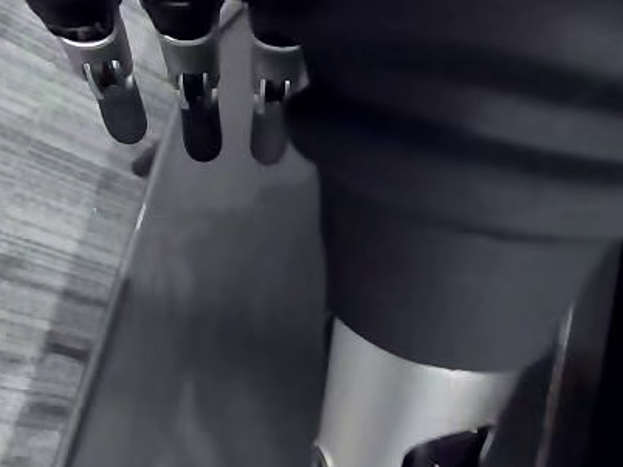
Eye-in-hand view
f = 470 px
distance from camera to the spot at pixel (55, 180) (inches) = 21.0
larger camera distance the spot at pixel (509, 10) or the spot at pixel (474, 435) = spot at pixel (474, 435)
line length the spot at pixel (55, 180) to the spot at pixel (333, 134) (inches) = 22.4
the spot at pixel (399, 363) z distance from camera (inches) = 2.6
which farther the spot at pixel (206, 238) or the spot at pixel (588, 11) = spot at pixel (206, 238)
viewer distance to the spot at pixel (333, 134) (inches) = 2.3
